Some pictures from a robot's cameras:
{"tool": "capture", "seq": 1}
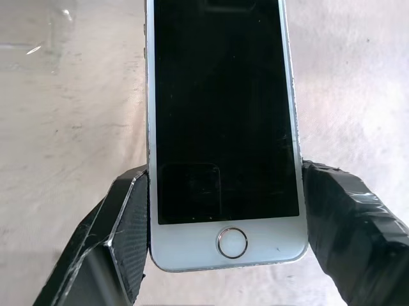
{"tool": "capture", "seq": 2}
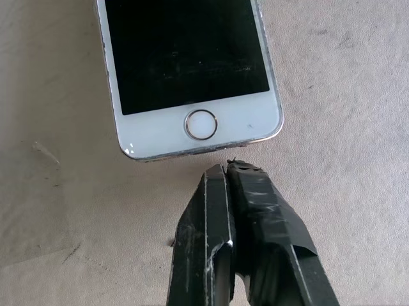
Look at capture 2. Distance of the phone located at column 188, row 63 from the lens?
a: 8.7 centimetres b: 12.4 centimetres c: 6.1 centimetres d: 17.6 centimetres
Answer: a
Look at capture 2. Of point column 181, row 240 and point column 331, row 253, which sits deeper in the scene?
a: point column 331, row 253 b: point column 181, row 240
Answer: a
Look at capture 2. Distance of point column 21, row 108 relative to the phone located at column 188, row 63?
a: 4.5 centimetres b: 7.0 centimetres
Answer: b
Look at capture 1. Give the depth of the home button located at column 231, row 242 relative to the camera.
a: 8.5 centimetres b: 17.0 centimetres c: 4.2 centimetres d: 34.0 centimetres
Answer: a
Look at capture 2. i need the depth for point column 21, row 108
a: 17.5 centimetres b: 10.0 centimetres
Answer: b
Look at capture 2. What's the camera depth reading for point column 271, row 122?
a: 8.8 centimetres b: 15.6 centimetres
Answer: a
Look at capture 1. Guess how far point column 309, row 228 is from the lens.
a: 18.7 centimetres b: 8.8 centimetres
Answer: b
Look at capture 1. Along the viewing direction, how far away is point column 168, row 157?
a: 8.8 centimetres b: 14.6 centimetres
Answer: a
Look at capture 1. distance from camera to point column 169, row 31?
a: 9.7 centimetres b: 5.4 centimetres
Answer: a
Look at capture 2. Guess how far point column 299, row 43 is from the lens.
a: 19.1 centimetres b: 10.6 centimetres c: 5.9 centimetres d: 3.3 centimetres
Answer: b
